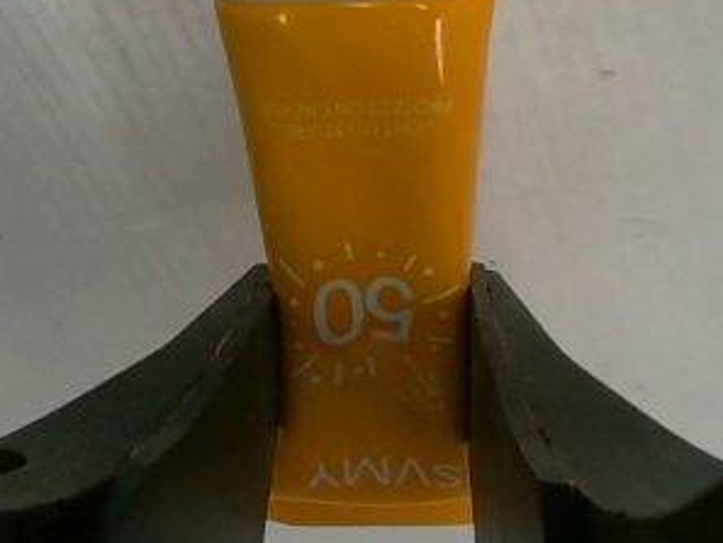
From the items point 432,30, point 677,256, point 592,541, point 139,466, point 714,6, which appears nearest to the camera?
point 592,541

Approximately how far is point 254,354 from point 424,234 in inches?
1.07

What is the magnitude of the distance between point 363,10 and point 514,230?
8.2 cm

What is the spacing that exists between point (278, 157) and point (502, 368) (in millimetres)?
40

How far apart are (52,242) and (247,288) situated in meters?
0.07

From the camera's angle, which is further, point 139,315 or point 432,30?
point 139,315

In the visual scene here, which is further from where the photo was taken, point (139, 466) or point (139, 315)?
point (139, 315)

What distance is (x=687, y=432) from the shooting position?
20.9 cm

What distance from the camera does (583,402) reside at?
0.09 metres

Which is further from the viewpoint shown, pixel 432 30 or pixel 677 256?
pixel 677 256

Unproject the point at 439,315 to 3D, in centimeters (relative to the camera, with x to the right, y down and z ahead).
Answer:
(1.1, 0.6, 12.9)

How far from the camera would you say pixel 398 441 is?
13.5 cm

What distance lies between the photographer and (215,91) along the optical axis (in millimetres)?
172

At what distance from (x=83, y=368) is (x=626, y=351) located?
11.1cm

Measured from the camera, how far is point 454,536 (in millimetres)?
219

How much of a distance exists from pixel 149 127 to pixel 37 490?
117mm

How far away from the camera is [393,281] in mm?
126

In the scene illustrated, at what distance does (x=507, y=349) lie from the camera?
4.18 inches

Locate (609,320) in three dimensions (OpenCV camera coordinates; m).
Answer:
(0.051, 0.010, 0.196)

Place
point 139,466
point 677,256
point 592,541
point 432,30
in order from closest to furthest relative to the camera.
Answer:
point 592,541, point 139,466, point 432,30, point 677,256

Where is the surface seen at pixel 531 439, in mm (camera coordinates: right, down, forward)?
(15, 14, 82)

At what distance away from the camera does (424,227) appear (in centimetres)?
12.4

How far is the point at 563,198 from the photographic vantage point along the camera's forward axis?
0.18 meters
